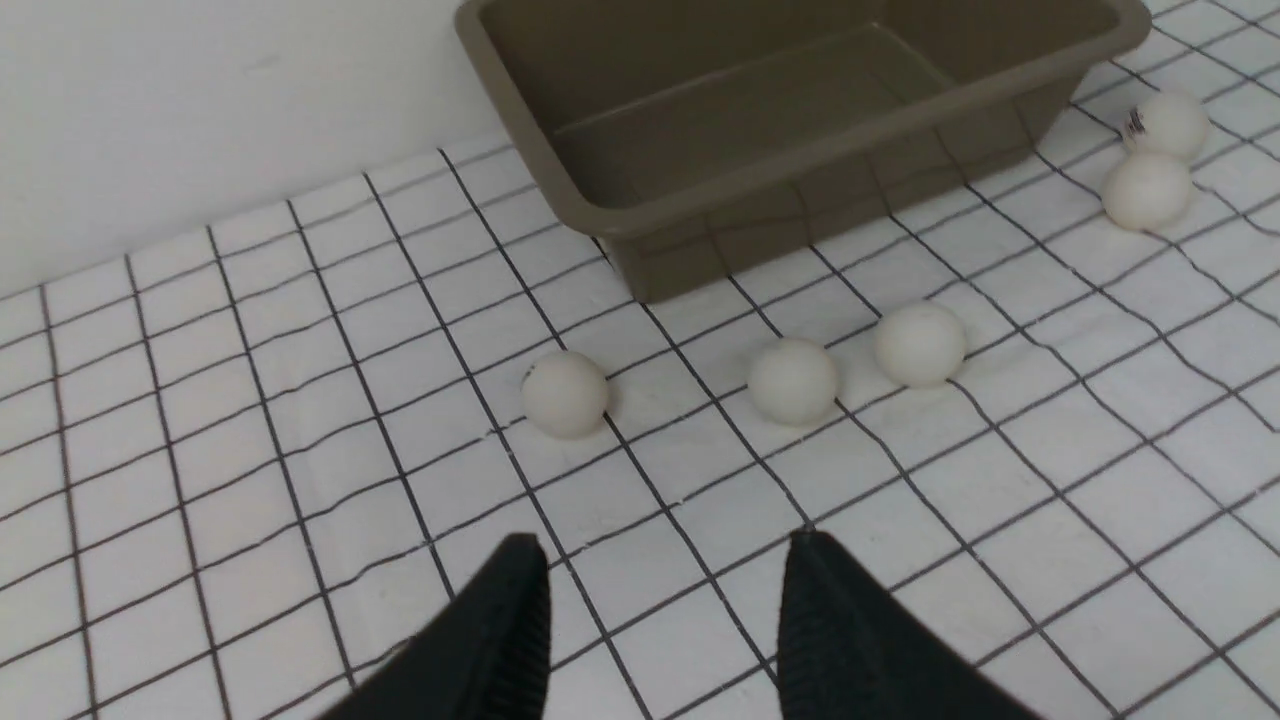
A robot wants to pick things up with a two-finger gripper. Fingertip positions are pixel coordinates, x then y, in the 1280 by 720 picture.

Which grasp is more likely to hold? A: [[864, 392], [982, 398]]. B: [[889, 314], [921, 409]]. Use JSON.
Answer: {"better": "B", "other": "slips"}

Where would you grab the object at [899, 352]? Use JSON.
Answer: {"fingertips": [[849, 344], [984, 373]]}

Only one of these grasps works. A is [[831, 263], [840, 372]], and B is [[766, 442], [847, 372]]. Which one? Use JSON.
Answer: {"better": "B", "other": "finger_hits_object"}

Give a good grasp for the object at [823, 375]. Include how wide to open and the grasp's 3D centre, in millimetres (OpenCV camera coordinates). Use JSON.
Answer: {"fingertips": [[731, 420], [847, 365]], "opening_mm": 62, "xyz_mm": [67, 9, 412]}

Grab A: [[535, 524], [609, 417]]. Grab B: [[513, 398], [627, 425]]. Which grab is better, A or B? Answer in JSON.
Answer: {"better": "B", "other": "finger_hits_object"}

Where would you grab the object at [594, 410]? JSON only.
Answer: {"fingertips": [[505, 427], [632, 394]]}

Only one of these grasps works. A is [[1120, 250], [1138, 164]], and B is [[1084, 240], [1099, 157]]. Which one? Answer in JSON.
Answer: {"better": "A", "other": "slips"}

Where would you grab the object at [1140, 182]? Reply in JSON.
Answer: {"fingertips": [[1080, 180], [1202, 232]]}

